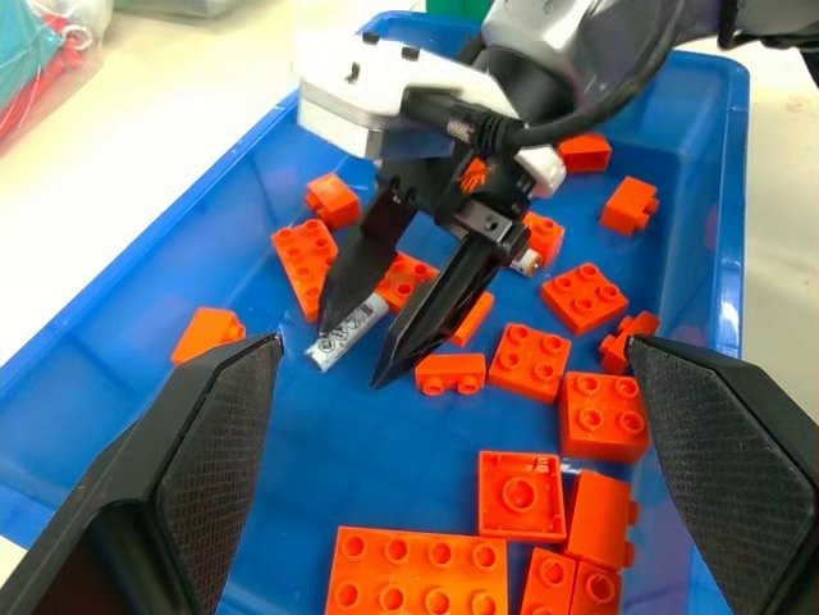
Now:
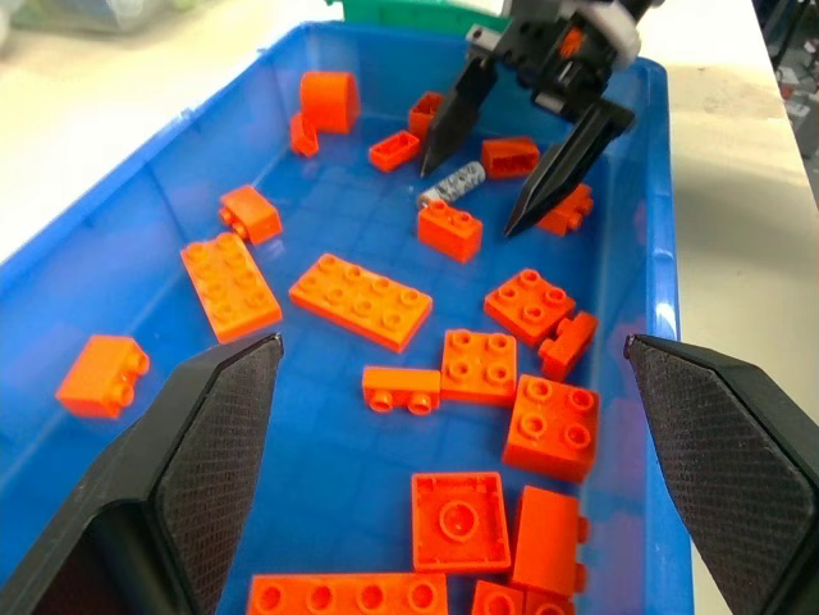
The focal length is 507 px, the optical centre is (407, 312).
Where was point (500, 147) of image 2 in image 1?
[573, 144]
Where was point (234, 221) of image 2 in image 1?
[319, 206]
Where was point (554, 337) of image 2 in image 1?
[616, 334]
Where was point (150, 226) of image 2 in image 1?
[248, 210]
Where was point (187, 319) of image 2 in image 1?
[277, 296]
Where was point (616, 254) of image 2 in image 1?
[682, 257]
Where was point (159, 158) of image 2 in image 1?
[259, 146]
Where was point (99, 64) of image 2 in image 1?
[189, 48]
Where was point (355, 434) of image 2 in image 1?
[426, 411]
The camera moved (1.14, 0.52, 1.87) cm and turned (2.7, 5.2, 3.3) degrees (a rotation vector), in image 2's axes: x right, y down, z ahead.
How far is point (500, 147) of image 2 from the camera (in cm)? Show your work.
In image 1: (573, 144)
Lens distortion: small
Without the rotation = (573, 144) rotated by (-2.7, -5.2, -3.3) degrees = (513, 166)
Disparity in y = 166 - 147 = 19 px
Pixels from centre = 166 - 312 = -146 px
Depth = (focal length * move down - pixels from centre * move ahead) / disparity = (507 * 0.52 - (-146) * 1.87) / 19 = (263.64 - (-273.02)) / 19 = 536.66 / 19 = 28.2 cm
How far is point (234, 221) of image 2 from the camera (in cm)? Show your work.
In image 1: (319, 206)
Lens distortion: small
Without the rotation = (319, 206) rotated by (-2.7, -5.2, -3.3) degrees = (266, 235)
Disparity in x = 266 - 234 = 32 px
Pixels from centre = 266 - 407 = -141 px
Depth = (focal length * move right - pixels from centre * move ahead) / disparity = (507 * 1.14 - (-141) * 1.87) / 32 = (577.98 - (-263.67)) / 32 = 841.65 / 32 = 26.3 cm
